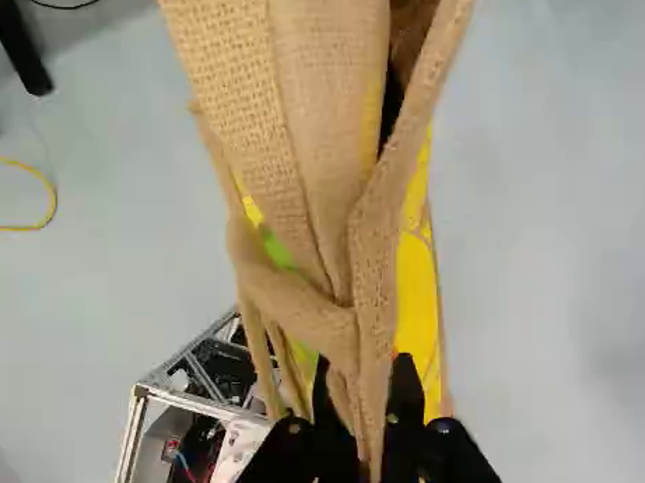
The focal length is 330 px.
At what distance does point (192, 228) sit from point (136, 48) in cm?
53.8

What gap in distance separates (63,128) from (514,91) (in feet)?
4.545

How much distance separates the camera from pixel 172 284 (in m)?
1.192

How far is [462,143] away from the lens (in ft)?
3.464

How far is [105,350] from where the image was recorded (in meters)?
1.237

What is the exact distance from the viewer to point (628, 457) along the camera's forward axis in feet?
3.537

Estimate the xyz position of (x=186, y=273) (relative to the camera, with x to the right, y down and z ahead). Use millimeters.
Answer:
(-446, 113, 1184)

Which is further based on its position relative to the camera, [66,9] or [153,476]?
[66,9]

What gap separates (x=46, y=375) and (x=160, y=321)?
47.9cm

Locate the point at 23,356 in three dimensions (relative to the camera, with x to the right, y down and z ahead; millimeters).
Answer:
(-1051, 411, 1267)

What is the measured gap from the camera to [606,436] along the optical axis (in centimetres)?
108.1

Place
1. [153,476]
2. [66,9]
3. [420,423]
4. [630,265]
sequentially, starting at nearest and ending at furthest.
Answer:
1. [420,423]
2. [153,476]
3. [630,265]
4. [66,9]

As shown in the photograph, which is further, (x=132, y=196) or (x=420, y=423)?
(x=132, y=196)

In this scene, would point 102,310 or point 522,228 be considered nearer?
point 522,228

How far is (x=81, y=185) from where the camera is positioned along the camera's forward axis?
119.0cm

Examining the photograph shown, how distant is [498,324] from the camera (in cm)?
108.7

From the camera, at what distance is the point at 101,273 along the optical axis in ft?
3.976

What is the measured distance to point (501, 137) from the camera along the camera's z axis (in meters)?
1.042

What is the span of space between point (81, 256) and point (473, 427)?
1.496m

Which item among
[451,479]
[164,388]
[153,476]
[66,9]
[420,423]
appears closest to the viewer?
[451,479]

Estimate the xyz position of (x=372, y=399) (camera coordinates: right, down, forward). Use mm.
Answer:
(17, 55, 111)

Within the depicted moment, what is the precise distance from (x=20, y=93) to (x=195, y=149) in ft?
1.799

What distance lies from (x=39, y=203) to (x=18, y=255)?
0.196 metres
